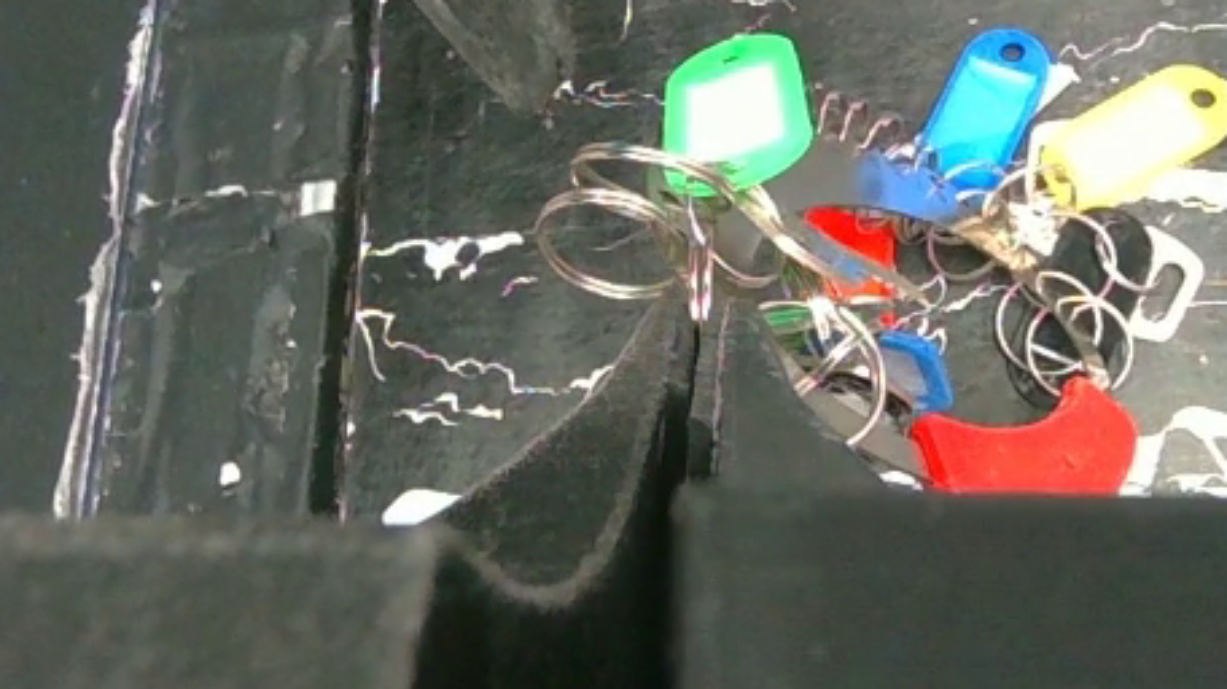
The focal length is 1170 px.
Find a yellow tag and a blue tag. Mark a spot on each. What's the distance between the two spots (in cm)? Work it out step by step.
Yellow tag: at (1153, 127), depth ≈ 27.3 cm
Blue tag: at (986, 106), depth ≈ 27.7 cm
Offset in the image plane ≈ 3.9 cm
Depth offset = 27.7 - 27.3 = 0.4 cm
Straight-line distance = √(offset in the image plane² + depth offset²) = √(3.9² + 0.4²) = 3.9 cm
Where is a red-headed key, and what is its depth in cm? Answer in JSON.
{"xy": [972, 450], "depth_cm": 17.4}
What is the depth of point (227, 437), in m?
0.298
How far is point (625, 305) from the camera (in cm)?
28.9
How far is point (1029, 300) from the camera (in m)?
0.271
